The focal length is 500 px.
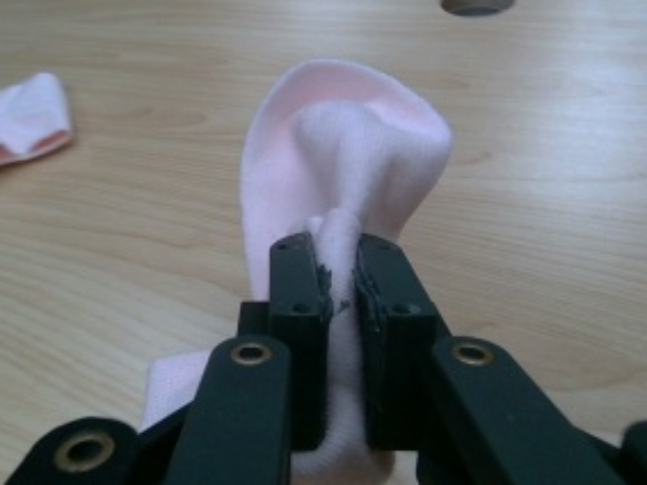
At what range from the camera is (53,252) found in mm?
241

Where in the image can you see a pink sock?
(346, 161)

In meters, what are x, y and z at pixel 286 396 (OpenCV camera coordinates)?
(-0.005, 0.020, 0.064)

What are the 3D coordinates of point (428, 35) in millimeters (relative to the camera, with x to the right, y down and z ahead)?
(66, -132, 323)

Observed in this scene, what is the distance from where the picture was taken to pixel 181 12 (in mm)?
407

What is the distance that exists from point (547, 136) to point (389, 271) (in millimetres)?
192

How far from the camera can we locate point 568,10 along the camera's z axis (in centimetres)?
31.6

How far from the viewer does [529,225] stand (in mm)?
215

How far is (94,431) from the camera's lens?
0.06 m

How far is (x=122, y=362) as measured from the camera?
195mm

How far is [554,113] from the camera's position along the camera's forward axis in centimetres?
25.8

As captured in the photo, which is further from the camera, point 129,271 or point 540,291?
point 129,271

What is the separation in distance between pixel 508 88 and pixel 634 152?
0.07 m

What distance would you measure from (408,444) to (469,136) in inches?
7.98

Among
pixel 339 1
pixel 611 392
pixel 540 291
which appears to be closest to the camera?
pixel 611 392

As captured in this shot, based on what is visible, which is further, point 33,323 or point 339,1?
point 339,1

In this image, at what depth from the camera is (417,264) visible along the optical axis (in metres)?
0.21

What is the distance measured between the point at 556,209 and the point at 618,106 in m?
0.08
